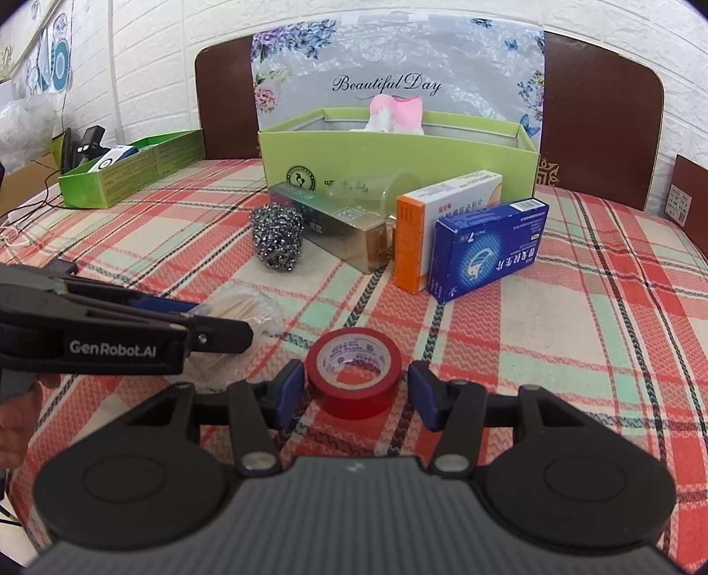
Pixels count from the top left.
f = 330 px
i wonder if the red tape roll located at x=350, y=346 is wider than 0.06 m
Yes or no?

No.

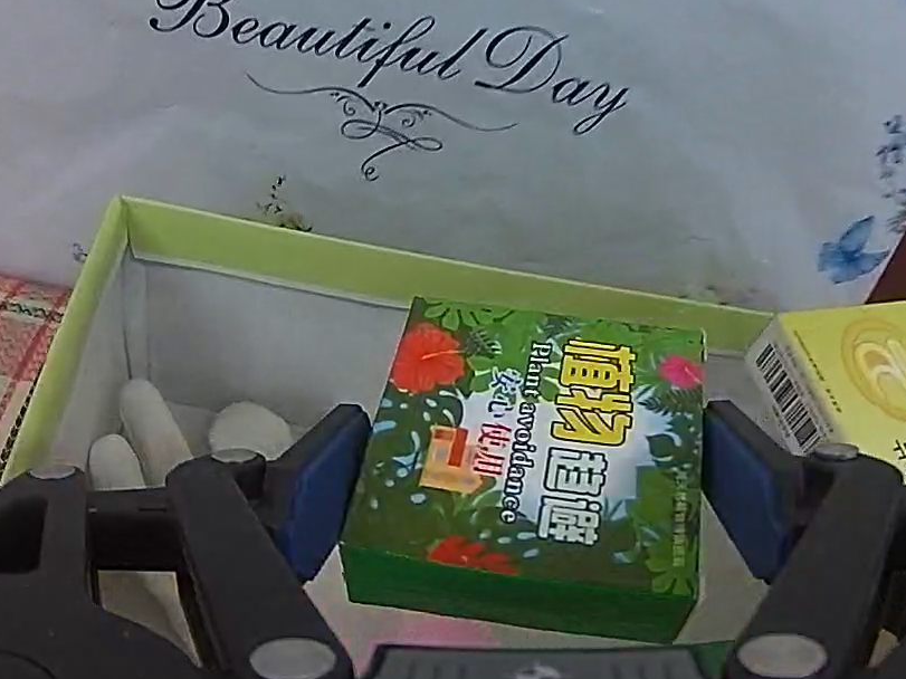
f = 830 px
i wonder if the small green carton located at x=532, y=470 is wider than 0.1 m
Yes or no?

No.

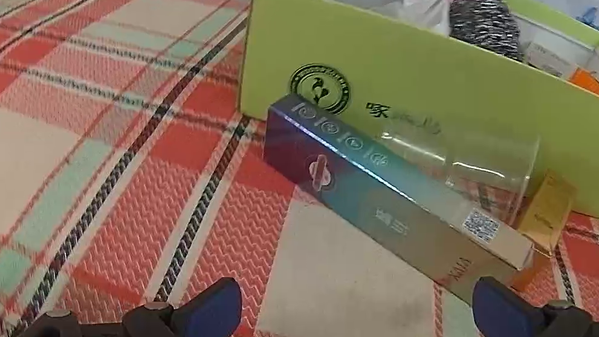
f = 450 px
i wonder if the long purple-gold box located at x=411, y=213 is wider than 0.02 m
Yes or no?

Yes.

